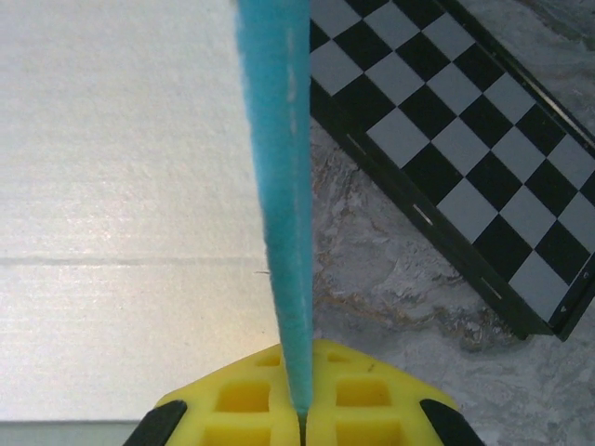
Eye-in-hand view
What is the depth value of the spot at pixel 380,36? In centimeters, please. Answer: 31.5 centimeters.
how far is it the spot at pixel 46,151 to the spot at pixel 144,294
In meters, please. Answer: 0.074 meters.
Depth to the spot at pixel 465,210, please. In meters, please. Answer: 0.285 meters.
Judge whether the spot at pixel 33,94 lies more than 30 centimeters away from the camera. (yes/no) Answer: No.
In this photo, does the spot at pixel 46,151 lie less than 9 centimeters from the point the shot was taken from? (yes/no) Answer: No.
